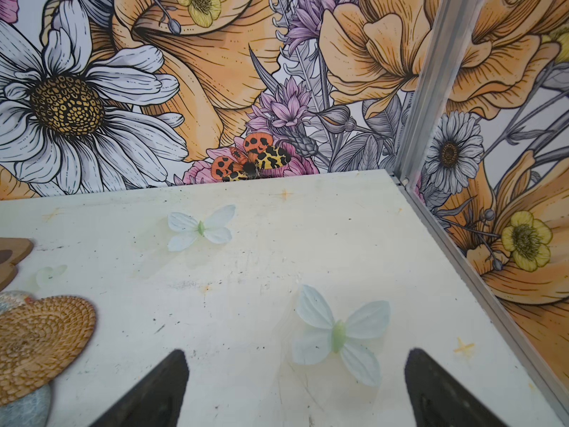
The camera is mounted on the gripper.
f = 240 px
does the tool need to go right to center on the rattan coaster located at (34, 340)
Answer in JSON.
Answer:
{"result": false}
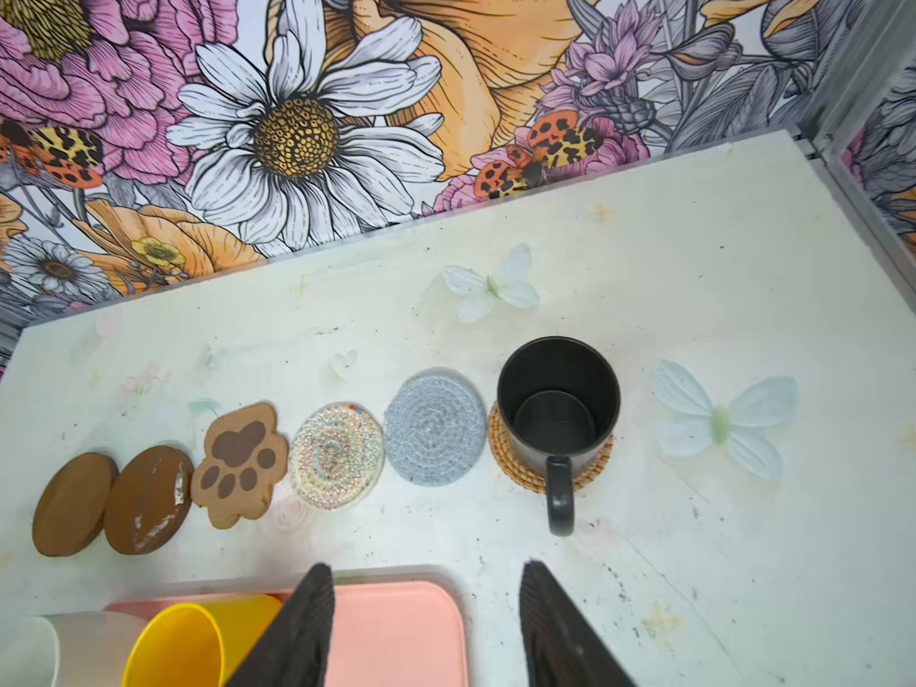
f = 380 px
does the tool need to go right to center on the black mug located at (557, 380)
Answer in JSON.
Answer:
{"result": true}
